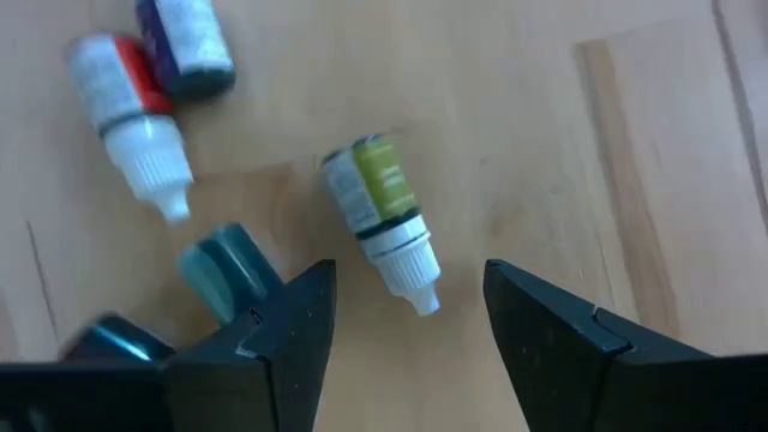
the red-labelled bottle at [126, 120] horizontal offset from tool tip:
left by 73 mm
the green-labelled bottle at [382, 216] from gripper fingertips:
25 mm
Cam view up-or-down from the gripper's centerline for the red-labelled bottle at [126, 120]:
up
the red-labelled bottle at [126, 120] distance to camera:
94 mm
